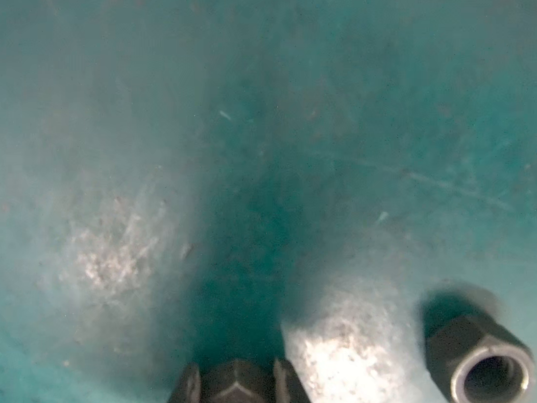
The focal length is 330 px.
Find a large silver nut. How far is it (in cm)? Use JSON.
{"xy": [481, 365], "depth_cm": 8.8}
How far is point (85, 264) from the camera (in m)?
0.089
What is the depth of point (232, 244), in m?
0.087
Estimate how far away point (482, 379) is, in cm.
8.8
